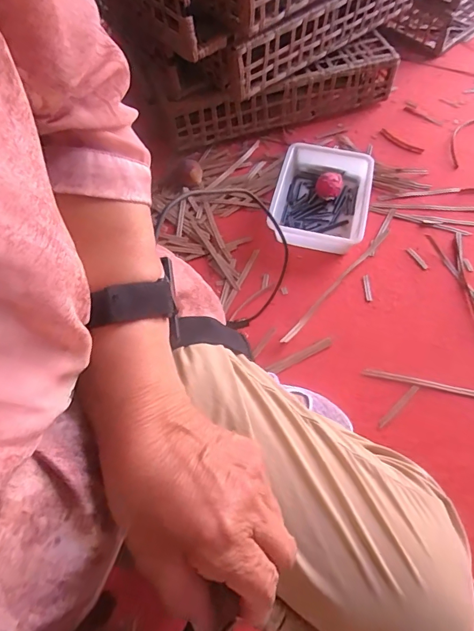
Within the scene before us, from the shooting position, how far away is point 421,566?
0.308m

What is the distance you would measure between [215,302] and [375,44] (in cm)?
96.2

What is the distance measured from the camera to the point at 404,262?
2.942ft

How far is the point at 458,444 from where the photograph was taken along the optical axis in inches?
29.18

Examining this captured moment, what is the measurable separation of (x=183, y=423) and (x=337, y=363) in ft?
1.961

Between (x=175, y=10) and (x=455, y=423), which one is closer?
(x=175, y=10)

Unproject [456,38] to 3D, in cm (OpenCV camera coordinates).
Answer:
(71.5, -90.9, 118.5)

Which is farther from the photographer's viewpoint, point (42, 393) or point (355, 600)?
point (355, 600)

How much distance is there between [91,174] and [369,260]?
75.1 centimetres

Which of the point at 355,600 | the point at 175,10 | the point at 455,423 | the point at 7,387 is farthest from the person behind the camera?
the point at 455,423

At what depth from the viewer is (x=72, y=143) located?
9.90 inches

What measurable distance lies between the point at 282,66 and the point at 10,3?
2.808 feet

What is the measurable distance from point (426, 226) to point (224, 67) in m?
0.576

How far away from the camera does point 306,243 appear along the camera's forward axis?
88.6 centimetres

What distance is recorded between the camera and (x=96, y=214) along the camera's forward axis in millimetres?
266

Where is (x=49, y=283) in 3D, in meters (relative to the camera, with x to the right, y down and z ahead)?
(-0.075, -0.016, 0.179)

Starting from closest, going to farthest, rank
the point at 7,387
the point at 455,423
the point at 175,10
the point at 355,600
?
the point at 7,387 < the point at 355,600 < the point at 175,10 < the point at 455,423

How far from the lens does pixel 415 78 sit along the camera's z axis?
1.104 meters

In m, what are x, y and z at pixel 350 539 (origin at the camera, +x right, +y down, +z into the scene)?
(0.081, 0.149, 0.308)

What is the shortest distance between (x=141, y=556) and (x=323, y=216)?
82.8 centimetres

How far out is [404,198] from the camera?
96.3cm

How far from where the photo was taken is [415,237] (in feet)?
3.002
